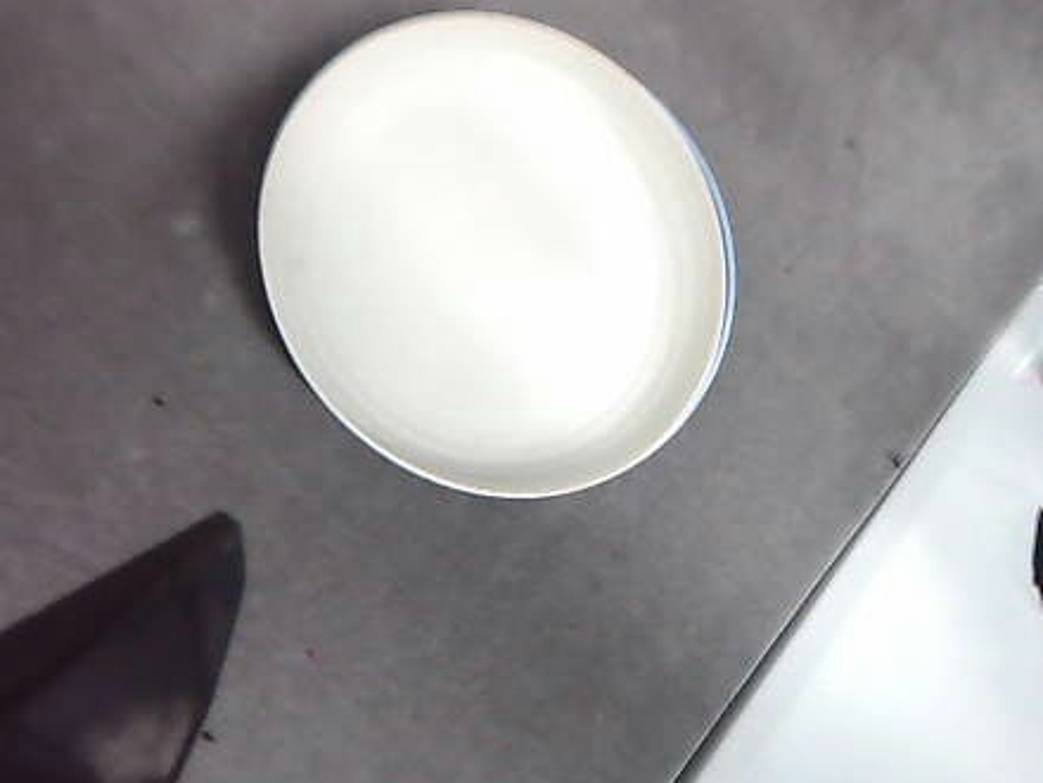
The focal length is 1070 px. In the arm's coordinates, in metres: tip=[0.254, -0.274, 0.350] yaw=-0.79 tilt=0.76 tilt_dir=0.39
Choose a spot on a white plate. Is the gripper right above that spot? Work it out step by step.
White plate: pixel (489, 250)
Going straight down, the gripper lands at: (359, 620)
Gap right in the image ≈ 0.041 m
Gap up in the image ≈ 0.151 m
Image right, in the arm's axes = (cos(yaw), sin(yaw)) = (cos(-0.79), sin(-0.79)) = (0.704, -0.710)
Image up, in the arm's axes = (-sin(yaw), cos(yaw)) = (0.710, 0.704)
Move = gap right * image right + gap up * image up = 0.041 * (0.704, -0.710) + 0.151 * (0.710, 0.704) = (0.136, 0.077) m
New position = tip + move = (0.254, -0.274) + (0.136, 0.077) = (0.390, -0.197) m
Length of the move = sqrt(0.136^2 + 0.077^2) = 0.156 m
Lined up (within 0.02 m)? 0.156 >= 0.02, so no
